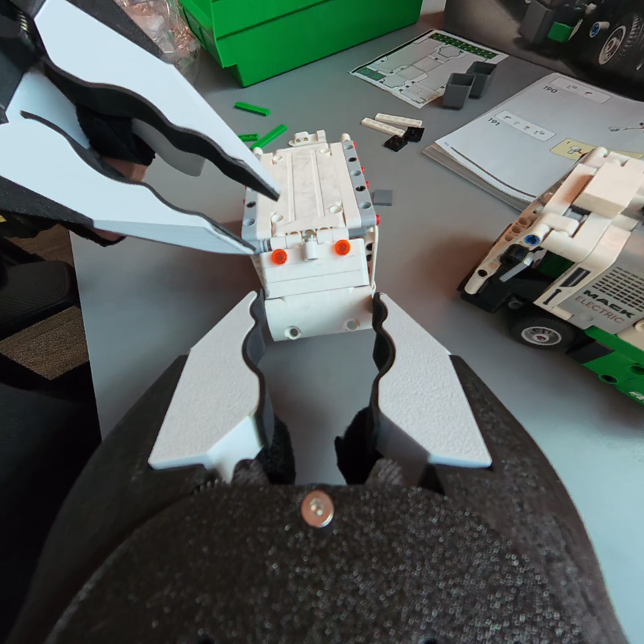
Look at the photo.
Checking: how far is the point at (94, 622) from my camera right now?
0.038 metres
Checking: how far is the point at (537, 311) from my camera right now?
0.149 metres
Checking: how far is the point at (82, 328) from my camera right now?
1.113 metres
Checking: how far is the point at (384, 353) from my camera right now?
0.102 metres
Checking: how far is the point at (405, 306) from my camera right now?
0.189 metres
